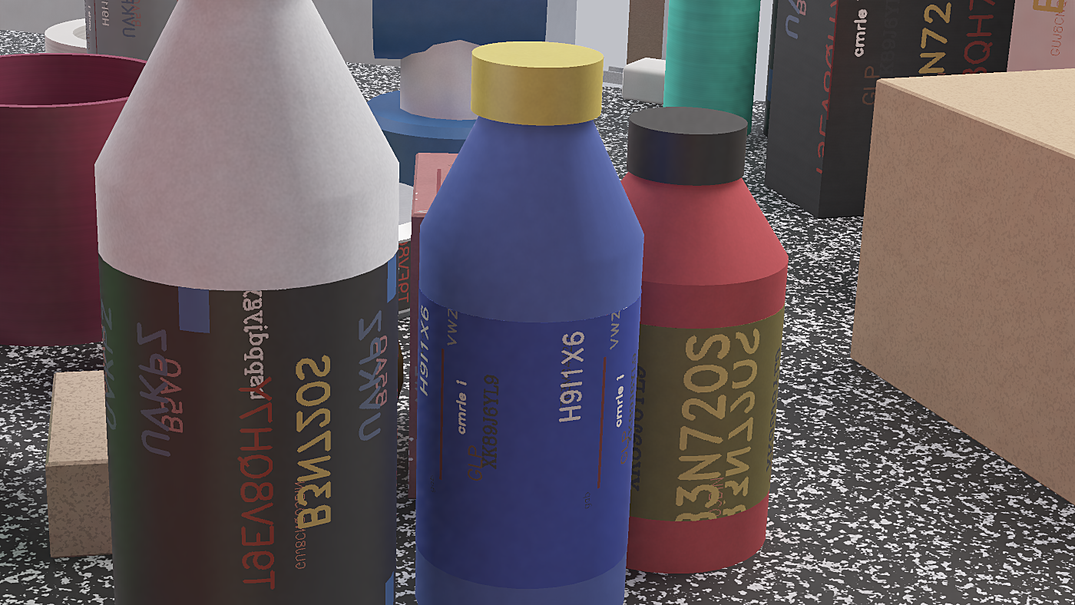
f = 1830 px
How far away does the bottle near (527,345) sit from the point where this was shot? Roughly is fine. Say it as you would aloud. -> forty-one centimetres
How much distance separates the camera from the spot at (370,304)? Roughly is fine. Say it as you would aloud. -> thirty-seven centimetres
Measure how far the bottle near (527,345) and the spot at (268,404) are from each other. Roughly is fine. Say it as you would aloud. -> seven centimetres
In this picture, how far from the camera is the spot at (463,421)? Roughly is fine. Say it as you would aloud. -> forty-two centimetres
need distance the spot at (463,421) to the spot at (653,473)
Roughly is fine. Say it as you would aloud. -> seven centimetres
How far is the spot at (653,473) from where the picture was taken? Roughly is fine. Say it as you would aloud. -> forty-six centimetres
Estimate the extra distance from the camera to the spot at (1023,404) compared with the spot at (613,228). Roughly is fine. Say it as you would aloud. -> twelve centimetres
